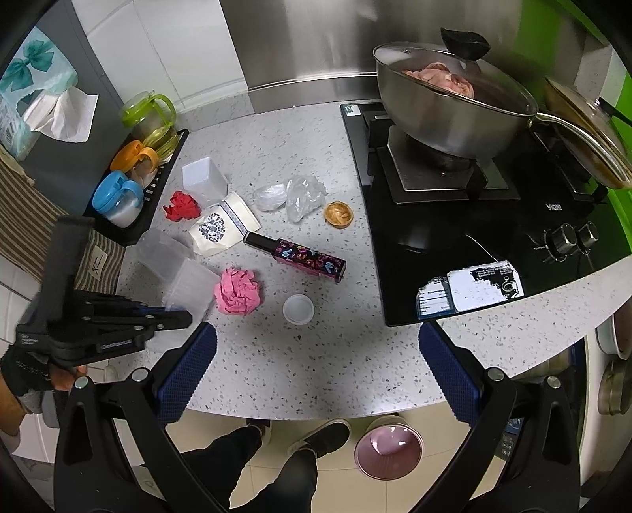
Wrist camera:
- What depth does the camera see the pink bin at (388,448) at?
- About 663 mm from the camera.
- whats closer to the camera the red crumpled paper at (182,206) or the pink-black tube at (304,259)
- The pink-black tube is nearer.
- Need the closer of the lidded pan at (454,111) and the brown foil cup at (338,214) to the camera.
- The lidded pan.
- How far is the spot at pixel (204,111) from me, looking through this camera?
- Around 420 mm.
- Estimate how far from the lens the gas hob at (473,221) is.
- The gas hob at (473,221) sits about 269 mm away.
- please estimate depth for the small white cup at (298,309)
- It's 254 mm away.
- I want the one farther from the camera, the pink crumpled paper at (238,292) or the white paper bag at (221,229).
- Farther: the white paper bag
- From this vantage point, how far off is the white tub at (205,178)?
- Estimated at 281 mm.
